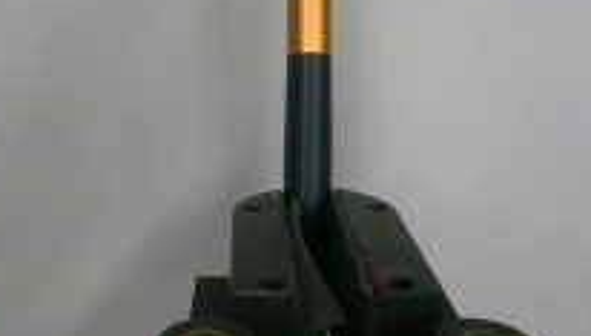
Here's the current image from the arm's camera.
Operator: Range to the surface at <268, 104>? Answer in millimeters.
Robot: About 124 mm
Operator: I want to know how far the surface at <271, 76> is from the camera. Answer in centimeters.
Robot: About 12.5 cm
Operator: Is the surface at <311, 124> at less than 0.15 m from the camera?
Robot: Yes
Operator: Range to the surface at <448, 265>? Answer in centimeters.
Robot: About 12.6 cm
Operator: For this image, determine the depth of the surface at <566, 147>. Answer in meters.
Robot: About 0.133 m
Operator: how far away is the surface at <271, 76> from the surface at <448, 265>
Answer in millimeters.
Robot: About 52 mm
